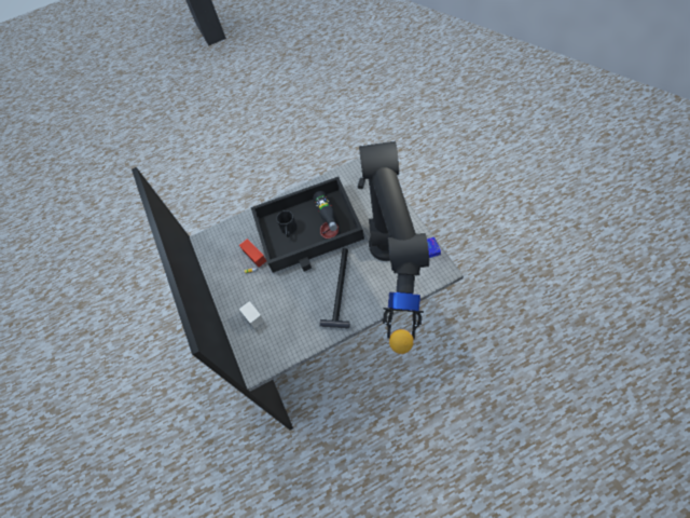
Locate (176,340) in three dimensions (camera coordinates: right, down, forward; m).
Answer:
(-0.950, 0.458, 2.545)

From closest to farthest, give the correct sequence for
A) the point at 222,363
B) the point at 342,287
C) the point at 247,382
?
the point at 222,363, the point at 247,382, the point at 342,287

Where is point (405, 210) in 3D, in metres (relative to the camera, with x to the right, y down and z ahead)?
(0.188, -0.148, 1.392)

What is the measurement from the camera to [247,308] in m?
1.71

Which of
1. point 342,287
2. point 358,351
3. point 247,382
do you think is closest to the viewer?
point 247,382

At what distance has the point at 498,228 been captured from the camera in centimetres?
265.5

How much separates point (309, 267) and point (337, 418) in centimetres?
86.5

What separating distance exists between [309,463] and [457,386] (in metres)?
0.80

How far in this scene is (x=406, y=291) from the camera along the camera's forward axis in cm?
138.0

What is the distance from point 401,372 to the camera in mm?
2300

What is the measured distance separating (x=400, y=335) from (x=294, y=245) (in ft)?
2.31

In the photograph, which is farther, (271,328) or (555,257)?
(555,257)

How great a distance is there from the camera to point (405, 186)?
289.3cm

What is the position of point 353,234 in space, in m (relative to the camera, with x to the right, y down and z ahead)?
(0.032, -0.097, 1.807)

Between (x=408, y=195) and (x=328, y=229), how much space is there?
1.10 meters

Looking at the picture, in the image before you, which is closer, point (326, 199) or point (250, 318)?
point (250, 318)

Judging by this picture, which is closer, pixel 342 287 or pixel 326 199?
pixel 342 287

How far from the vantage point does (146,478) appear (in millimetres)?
2194

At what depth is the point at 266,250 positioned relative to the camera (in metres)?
1.80

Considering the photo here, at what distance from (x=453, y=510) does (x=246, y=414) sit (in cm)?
106.8

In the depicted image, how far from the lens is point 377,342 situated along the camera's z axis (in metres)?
2.40

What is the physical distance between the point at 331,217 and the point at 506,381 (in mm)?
1207

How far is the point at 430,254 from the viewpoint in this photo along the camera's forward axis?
175.8 cm
